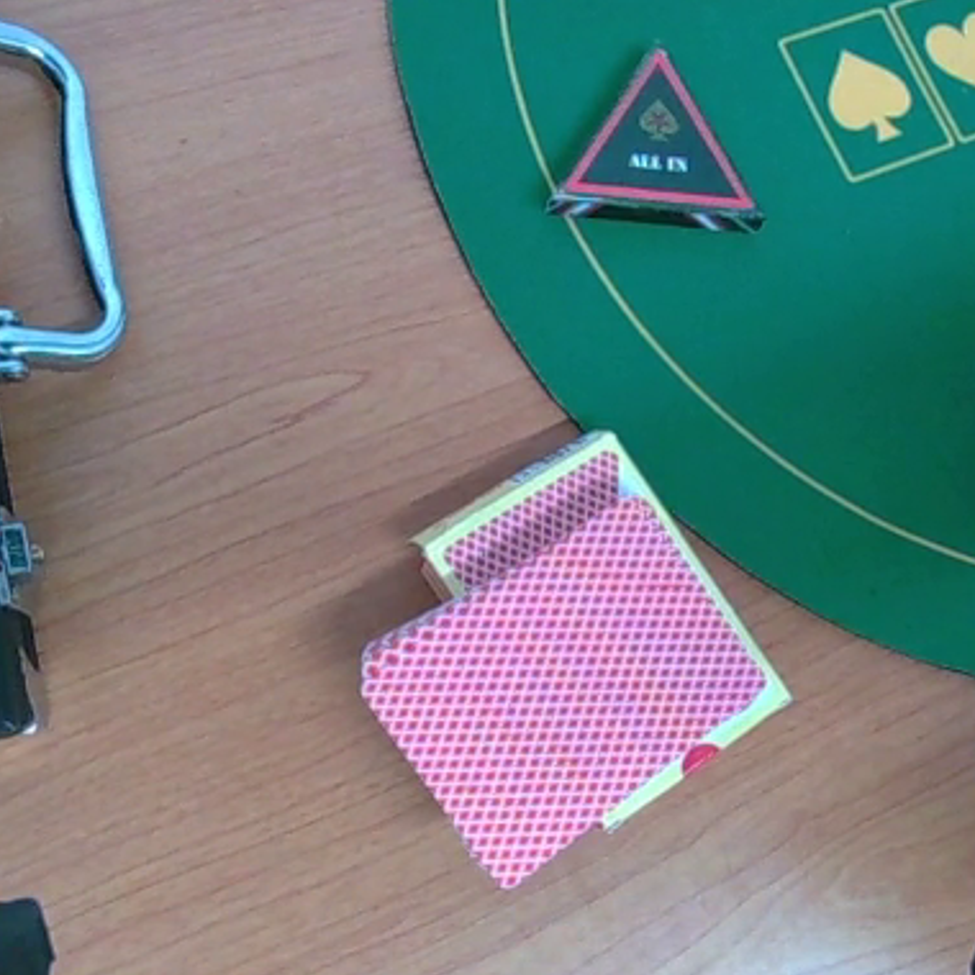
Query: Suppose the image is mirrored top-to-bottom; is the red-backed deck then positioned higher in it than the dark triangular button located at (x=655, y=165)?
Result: yes
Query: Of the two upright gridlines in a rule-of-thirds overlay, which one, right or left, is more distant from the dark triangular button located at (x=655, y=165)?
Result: left
